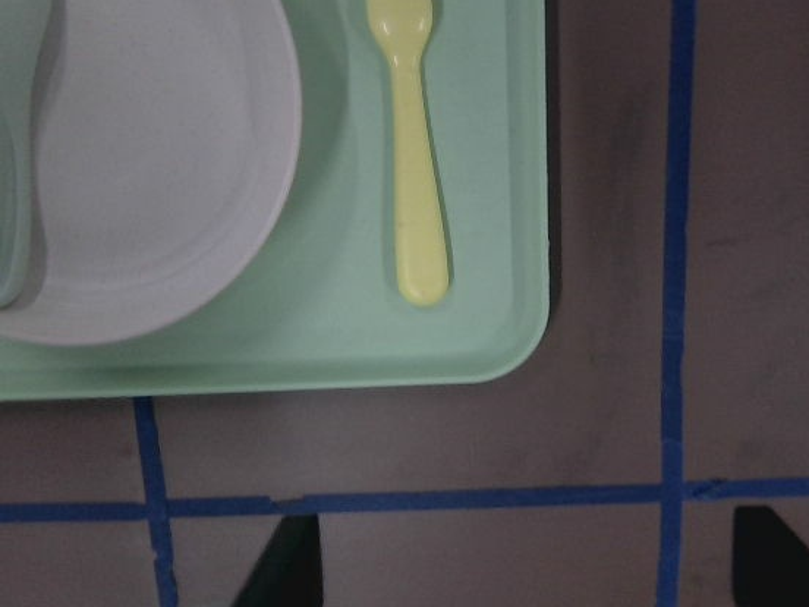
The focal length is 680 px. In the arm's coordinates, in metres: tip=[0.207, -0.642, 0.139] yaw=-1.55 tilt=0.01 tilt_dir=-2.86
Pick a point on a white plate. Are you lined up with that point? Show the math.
White plate: at (167, 106)
Where the gripper would land: (501, 378)
Error right in the image ≈ -0.137 m
Error up in the image ≈ 0.118 m
Image right, in the arm's axes = (cos(yaw), sin(yaw)) = (cos(-1.55), sin(-1.55)) = (0.021, -1.000)
Image up, in the arm's axes = (-sin(yaw), cos(yaw)) = (1.000, 0.021)
Move = error right × image right + error up × image up = -0.137 × (0.021, -1.000) + 0.118 × (1.000, 0.021) = (0.115, 0.139) m
Target = tip + move = (0.207, -0.642) + (0.115, 0.139) = (0.322, -0.503) m
Length of the move = √(0.115² + 0.139²) = 0.180 m
Lined up (within 0.02 m)? 0.180 ≥ 0.02, so no
